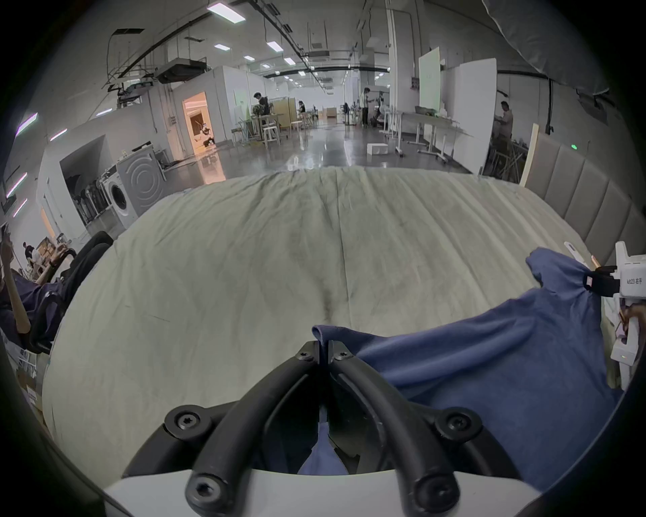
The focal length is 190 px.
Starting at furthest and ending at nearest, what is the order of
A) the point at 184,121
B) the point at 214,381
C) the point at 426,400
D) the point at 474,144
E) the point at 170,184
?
the point at 184,121
the point at 170,184
the point at 474,144
the point at 214,381
the point at 426,400

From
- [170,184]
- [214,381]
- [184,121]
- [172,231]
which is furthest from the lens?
[184,121]

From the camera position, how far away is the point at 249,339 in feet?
0.696

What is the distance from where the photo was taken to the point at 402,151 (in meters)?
2.651

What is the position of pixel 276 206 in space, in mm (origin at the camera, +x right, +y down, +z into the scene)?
(-117, -133, 460)

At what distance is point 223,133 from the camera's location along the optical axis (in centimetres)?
497.5

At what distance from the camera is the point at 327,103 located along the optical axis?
5.296m

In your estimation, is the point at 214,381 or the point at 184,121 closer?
the point at 214,381

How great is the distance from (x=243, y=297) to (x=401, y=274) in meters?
0.236

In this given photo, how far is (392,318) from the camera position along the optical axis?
0.727 feet

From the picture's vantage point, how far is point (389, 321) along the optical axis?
21.9 centimetres

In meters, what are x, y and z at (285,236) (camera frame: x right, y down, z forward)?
(-0.072, -0.044, 0.360)

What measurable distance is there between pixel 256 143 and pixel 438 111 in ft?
14.146

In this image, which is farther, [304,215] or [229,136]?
[229,136]

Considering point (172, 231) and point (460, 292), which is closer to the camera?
point (460, 292)

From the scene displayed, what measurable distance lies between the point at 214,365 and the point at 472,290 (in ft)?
1.225

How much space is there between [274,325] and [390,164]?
8.655 ft

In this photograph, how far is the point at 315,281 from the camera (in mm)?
275

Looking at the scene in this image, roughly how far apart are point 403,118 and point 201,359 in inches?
132.53

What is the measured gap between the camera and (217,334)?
21.6 cm

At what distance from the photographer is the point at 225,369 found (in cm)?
18.3

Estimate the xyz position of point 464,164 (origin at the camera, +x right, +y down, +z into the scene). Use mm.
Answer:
(2142, -1447, 2159)

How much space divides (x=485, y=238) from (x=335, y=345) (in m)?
0.425
